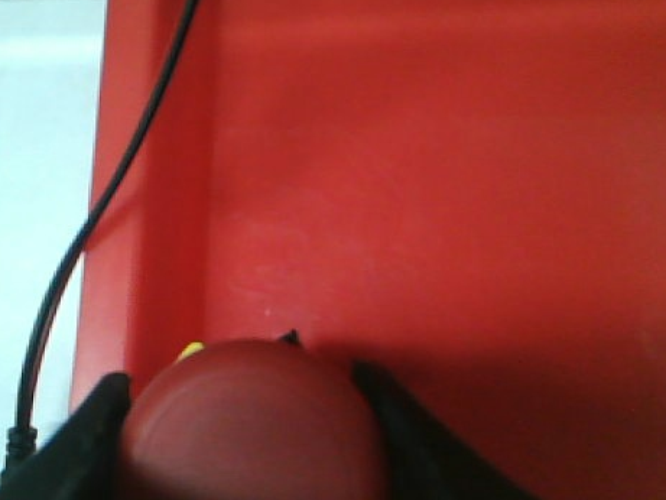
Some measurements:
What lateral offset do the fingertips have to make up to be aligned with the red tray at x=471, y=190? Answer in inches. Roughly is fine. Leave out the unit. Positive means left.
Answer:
-2
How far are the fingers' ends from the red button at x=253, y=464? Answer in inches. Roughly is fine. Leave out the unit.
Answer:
1
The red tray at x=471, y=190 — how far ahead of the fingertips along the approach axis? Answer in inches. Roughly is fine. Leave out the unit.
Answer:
3
